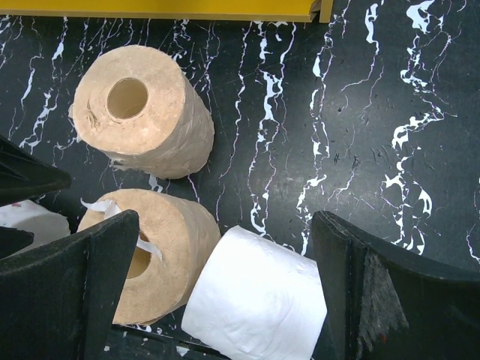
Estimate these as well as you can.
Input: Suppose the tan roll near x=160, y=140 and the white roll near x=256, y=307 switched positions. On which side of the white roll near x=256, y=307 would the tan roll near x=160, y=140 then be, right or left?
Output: right
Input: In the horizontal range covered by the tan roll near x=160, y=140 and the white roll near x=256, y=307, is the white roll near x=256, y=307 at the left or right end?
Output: right
